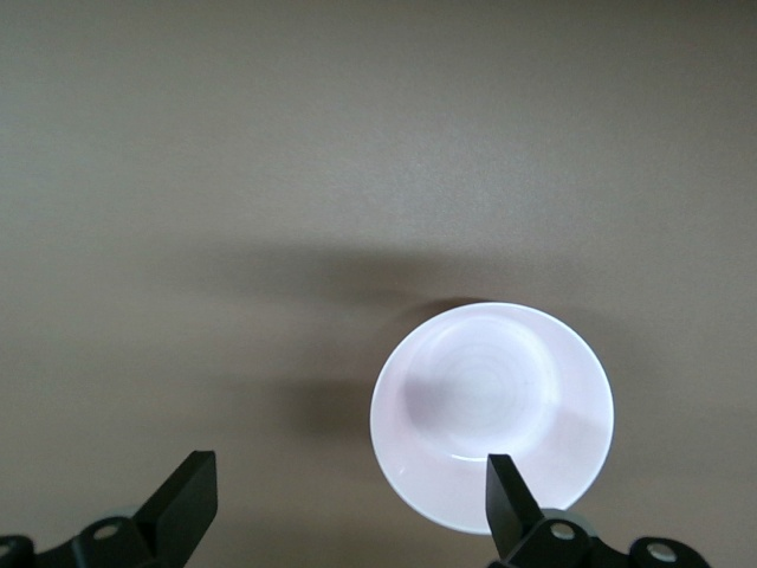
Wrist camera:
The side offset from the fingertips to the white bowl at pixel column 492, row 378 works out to 72 millimetres right.
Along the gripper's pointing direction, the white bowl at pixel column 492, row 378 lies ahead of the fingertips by 95 millimetres.
